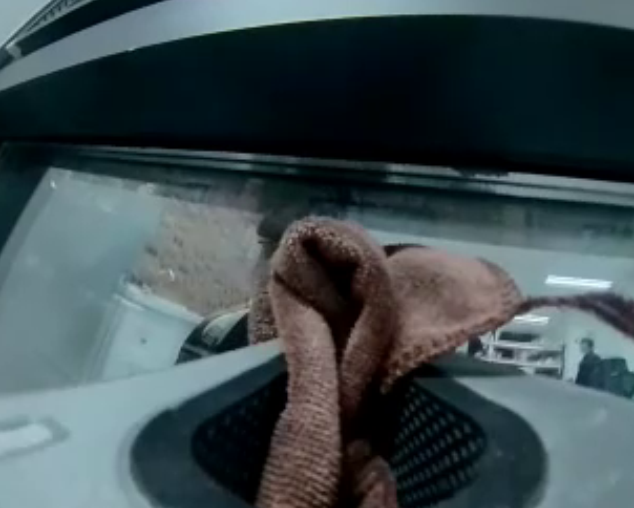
Question: When you look at this picture and think about how far things are from the camera, which would you say is nearer, the spot at pixel x=164, y=116 or the cloth near x=328, y=374?
Answer: the cloth near x=328, y=374

Question: What's the depth of the spot at pixel x=164, y=72 in this frame?
Answer: 150 mm

Question: How far is the spot at pixel x=544, y=150 from where the picture was taken?
Answer: 119 mm

Question: Next, the distance between the spot at pixel x=164, y=116 and the cloth near x=328, y=374.
Answer: 192 mm

Question: Compare the depth of the spot at pixel x=215, y=372 and the spot at pixel x=448, y=89. Which is farther?
Answer: the spot at pixel x=448, y=89

